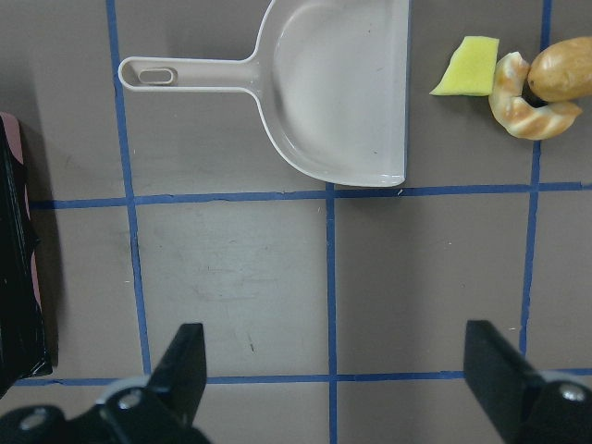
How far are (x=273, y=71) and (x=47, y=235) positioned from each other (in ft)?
1.097

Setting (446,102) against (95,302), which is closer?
(446,102)

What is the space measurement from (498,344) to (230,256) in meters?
0.427

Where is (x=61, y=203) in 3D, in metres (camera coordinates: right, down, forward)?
(-0.288, -0.020, 0.515)

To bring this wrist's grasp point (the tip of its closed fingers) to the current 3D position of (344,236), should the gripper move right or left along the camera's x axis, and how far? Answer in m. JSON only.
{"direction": "right", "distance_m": 0.038}

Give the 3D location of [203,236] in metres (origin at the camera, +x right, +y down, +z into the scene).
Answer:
(-0.120, 0.019, 0.520)

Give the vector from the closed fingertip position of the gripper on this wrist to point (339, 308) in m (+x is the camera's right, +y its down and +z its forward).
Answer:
(0.034, 0.070, 0.375)

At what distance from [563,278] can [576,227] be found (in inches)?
2.54

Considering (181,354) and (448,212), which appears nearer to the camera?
(181,354)

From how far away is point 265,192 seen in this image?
50.8cm

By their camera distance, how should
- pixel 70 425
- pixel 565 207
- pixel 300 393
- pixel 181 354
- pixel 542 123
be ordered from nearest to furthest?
pixel 70 425
pixel 181 354
pixel 542 123
pixel 565 207
pixel 300 393

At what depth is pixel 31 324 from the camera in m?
0.506

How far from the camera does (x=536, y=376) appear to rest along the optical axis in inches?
4.28

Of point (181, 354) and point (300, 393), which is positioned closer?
point (181, 354)

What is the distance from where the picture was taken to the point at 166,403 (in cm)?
10.4

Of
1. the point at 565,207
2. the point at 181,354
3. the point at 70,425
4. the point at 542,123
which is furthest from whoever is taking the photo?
the point at 565,207

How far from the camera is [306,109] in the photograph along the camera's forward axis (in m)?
0.487

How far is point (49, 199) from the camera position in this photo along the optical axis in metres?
0.514

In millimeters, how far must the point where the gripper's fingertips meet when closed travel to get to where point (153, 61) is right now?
337

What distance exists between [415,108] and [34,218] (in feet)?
1.535

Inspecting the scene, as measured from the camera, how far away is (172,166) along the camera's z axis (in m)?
0.504

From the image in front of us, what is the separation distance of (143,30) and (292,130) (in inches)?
7.76

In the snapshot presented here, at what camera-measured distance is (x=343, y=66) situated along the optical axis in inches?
18.85

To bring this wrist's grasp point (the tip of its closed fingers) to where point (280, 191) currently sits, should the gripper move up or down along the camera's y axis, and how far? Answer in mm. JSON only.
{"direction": "up", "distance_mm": 72}

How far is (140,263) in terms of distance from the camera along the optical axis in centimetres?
52.9

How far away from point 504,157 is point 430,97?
11.1 cm

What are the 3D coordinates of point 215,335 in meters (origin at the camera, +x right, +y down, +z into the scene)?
(-0.110, 0.144, 0.544)
